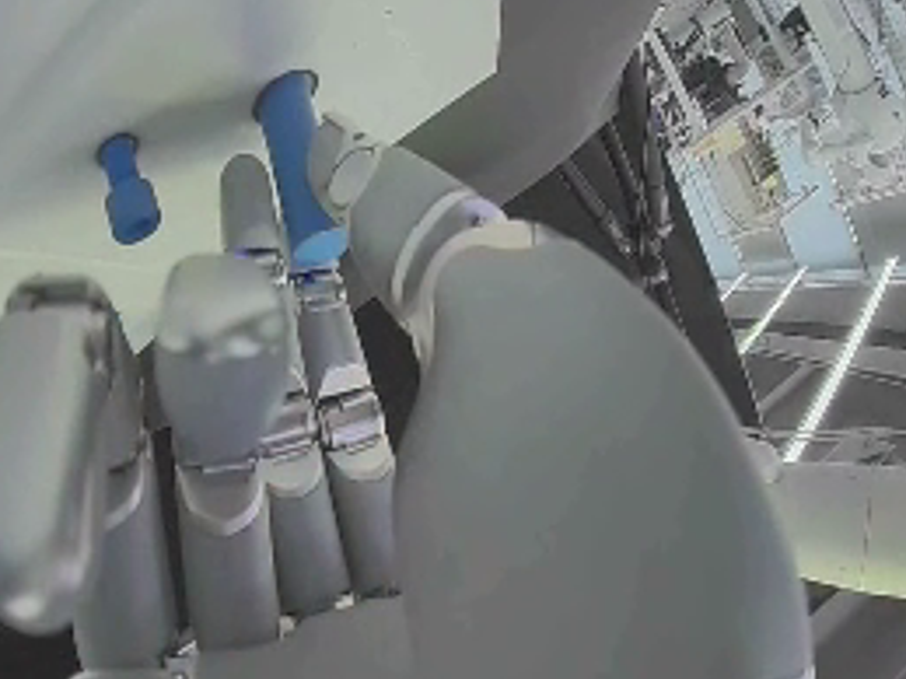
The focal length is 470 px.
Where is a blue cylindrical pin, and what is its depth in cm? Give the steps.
Location: (134, 211)
Opposite edges: (114, 138), (140, 240)
Size in pixels = sqrt((140 - 114)**2 + (240 - 138)**2) = 105 px
Real size ~ 2.2 cm
Depth = focal length * real size / size in pixels = 470 * 2.2 / 105 = 9.8 cm
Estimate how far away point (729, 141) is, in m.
3.005
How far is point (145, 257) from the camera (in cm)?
15.7
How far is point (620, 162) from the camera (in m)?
0.678
